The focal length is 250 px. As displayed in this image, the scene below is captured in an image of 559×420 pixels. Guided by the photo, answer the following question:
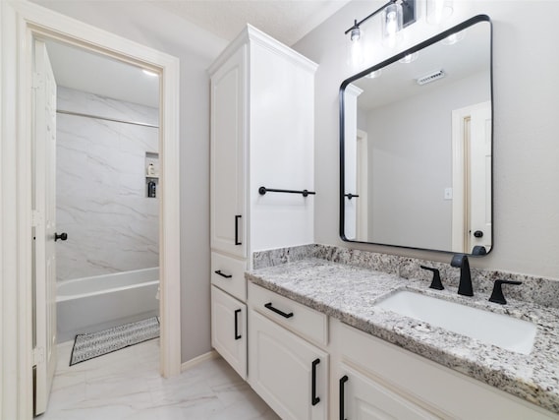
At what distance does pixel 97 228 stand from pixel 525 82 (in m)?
3.77

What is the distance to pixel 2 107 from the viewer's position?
1.23 meters

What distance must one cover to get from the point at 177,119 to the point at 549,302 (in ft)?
6.85

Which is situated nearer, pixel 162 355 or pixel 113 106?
pixel 162 355

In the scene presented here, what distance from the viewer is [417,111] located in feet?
4.14

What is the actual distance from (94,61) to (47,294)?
193 centimetres

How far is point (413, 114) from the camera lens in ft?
4.19

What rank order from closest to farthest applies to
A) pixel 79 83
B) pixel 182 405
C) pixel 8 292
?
pixel 8 292 < pixel 182 405 < pixel 79 83

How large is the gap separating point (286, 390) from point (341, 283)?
21.4 inches

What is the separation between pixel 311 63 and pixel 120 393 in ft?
8.12

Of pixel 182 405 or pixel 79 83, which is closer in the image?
pixel 182 405

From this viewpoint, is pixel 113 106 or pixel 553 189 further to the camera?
pixel 113 106

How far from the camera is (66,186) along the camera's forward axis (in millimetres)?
2852

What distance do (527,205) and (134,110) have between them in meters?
3.77

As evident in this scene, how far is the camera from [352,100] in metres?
1.56

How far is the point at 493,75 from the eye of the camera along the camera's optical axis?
99cm

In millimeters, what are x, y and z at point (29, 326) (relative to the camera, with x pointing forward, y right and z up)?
(1362, -1295, -604)

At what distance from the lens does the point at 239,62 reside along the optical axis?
4.98 feet

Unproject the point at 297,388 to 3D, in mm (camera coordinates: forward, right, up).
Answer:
(1081, 80, -768)

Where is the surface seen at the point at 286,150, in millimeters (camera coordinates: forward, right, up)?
(1628, 50, 388)

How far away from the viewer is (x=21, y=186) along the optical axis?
131 centimetres

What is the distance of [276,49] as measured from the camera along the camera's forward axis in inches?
61.2

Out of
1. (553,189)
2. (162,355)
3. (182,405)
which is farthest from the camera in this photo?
(162,355)
